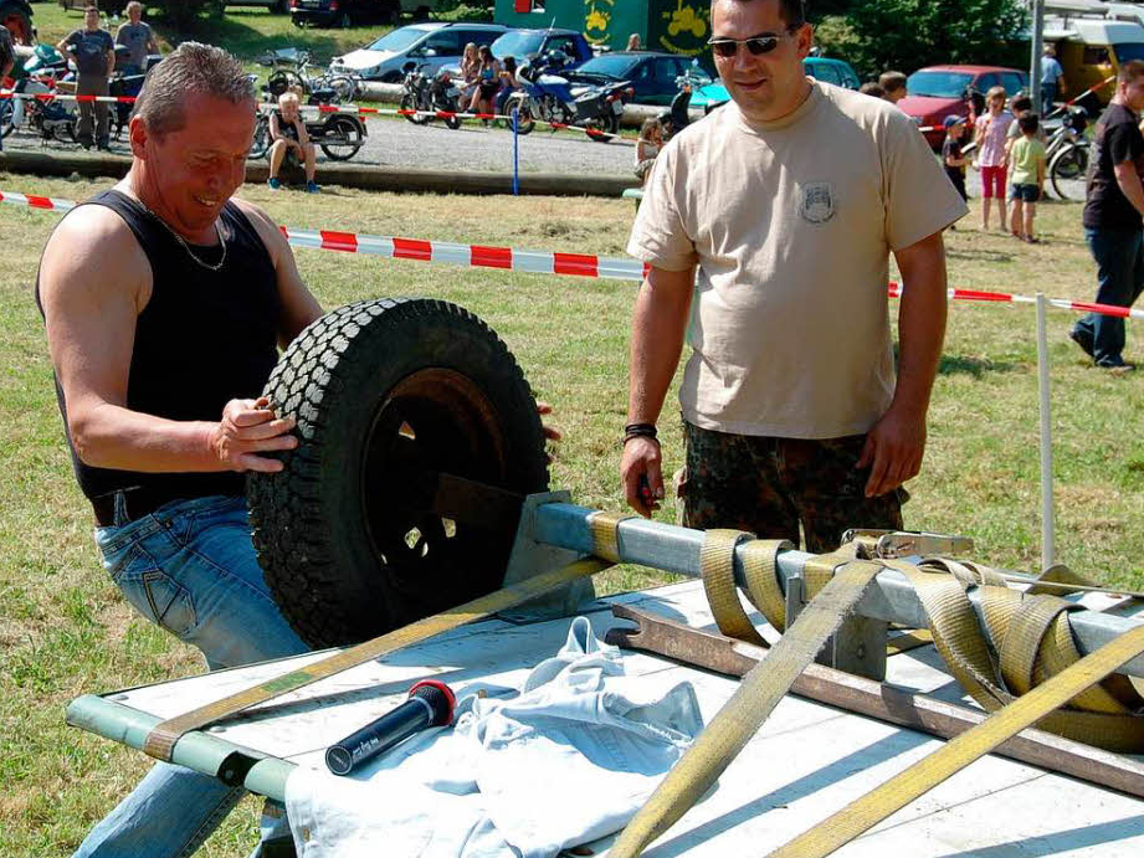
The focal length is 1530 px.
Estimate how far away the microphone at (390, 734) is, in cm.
206.2
